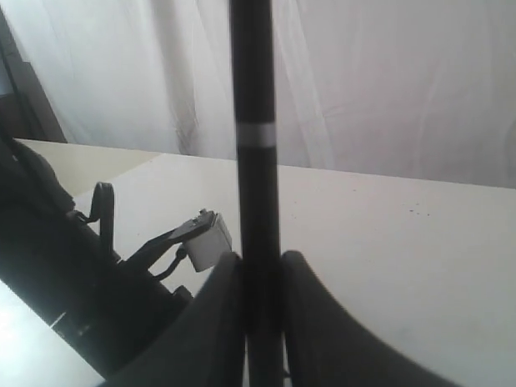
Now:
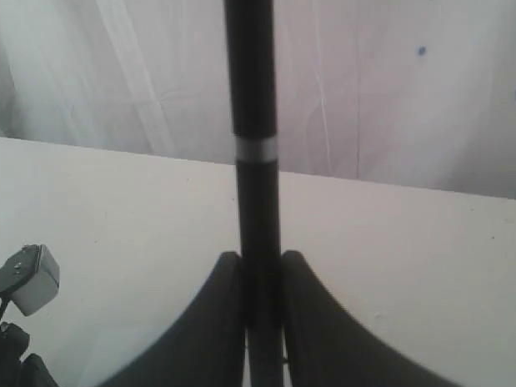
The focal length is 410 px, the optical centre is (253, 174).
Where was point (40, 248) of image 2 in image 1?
[216, 214]
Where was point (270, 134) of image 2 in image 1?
moved
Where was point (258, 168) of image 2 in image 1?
moved
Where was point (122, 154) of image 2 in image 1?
[285, 168]
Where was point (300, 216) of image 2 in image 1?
[504, 233]
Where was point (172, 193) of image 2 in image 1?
[336, 202]
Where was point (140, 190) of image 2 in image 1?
[303, 199]
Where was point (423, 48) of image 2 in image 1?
out of view
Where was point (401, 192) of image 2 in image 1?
out of view
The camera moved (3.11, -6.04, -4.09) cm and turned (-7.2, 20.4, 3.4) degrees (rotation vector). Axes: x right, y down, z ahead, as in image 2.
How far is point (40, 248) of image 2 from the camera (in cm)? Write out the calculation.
Same point in image 1: (216, 214)
Lens distortion: small
Without the rotation = (216, 214) rotated by (7.2, -20.4, -3.4) degrees = (59, 170)
Shift in y = 170 - 248 = -78 px
Pixels from centre = 170 - 174 = -4 px
Depth = (focal length × move down - pixels from centre × move ahead) / shift = (410 × (-6.04) - (-4) × (-4.09)) / (-78) = (-2476.4 - 16.36) / (-78) = -2492.76 / (-78) = 32.0 cm
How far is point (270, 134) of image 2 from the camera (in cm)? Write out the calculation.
Same point in image 1: it moved, so can't triangulate
Depth ≈ 9.2 cm
